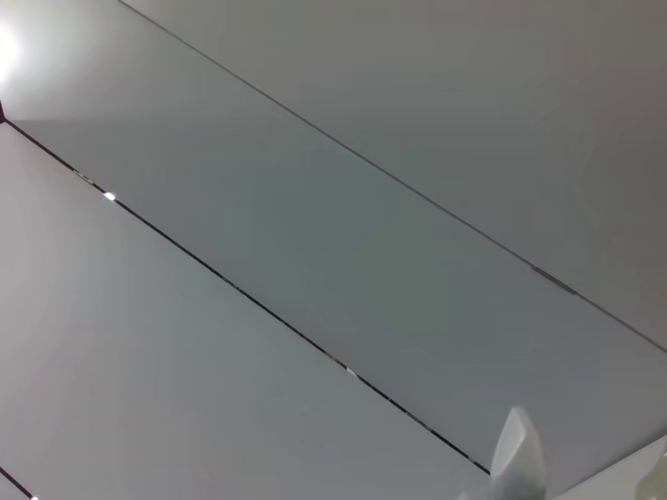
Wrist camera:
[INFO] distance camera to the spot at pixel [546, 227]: 59.1 cm.
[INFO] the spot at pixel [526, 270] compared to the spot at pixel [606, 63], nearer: The spot at pixel [606, 63].
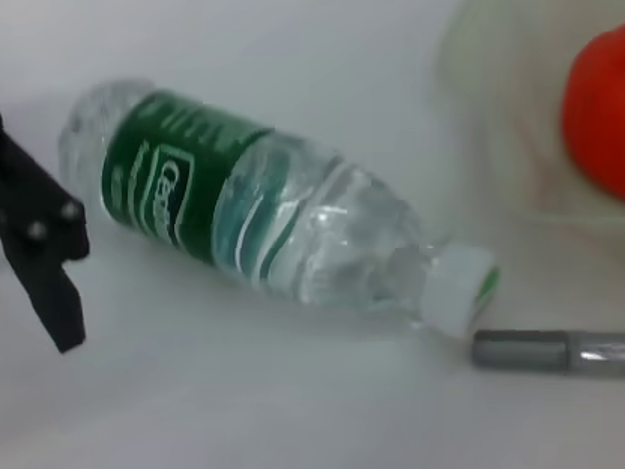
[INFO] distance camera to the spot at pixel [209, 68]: 45.5 cm.
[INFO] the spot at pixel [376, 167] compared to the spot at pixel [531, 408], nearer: The spot at pixel [531, 408].
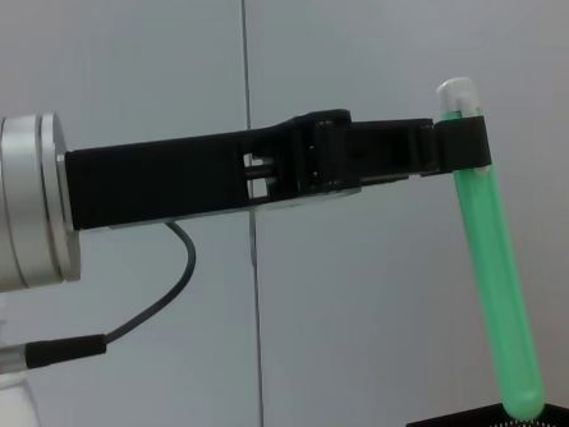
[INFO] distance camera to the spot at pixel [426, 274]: 53.5 cm.
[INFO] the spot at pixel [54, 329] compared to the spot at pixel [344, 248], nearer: The spot at pixel [344, 248].
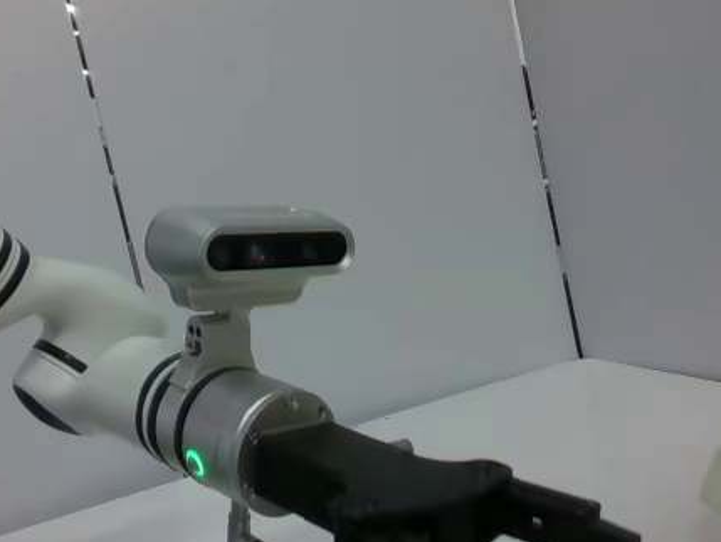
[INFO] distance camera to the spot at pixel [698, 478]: 65.2 cm.
